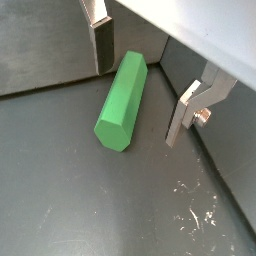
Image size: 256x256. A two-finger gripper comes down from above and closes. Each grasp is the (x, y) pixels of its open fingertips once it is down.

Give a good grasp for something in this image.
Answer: [[105, 98], [147, 111]]

